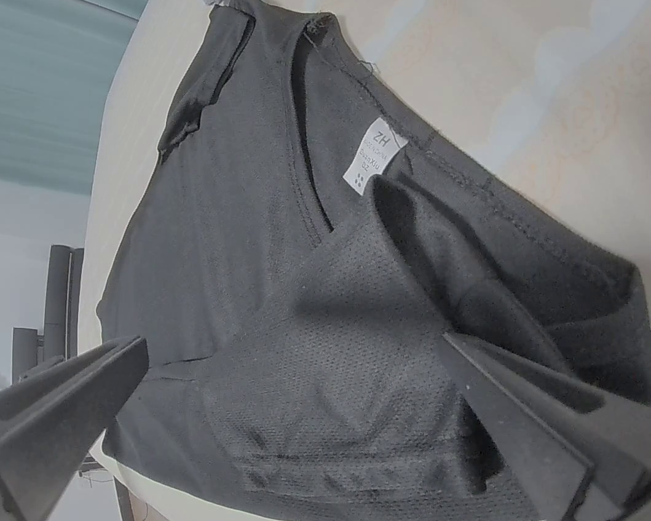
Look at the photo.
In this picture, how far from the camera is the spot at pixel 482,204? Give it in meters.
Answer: 0.099
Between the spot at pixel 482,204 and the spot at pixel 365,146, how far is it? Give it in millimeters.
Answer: 56
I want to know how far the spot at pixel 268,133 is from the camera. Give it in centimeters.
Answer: 17.4
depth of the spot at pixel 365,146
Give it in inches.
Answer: 5.2
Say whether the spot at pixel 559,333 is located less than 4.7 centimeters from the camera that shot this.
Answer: no
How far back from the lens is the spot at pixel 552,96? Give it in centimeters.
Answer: 8.1
